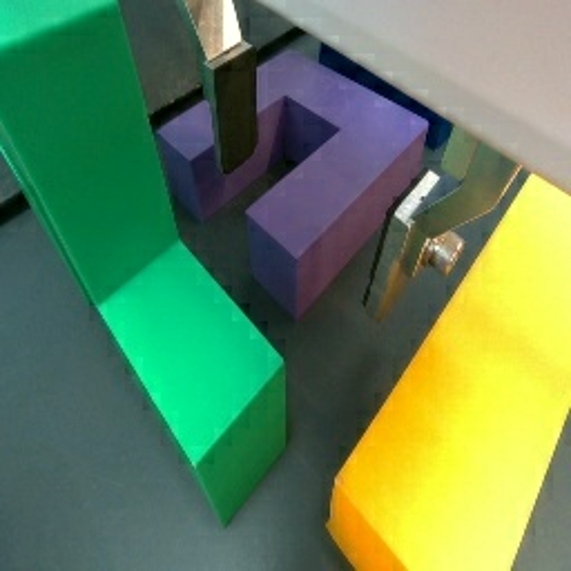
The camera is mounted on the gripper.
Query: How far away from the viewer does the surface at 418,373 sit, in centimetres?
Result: 10.0 centimetres.
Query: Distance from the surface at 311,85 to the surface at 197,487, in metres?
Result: 0.165 metres.
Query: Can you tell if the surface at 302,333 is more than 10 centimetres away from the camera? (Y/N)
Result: Y.
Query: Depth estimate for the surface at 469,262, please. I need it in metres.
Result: 0.169 metres.
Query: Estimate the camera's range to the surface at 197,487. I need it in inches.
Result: 4.8 inches.
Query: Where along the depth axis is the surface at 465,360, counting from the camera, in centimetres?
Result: 10.1 centimetres.
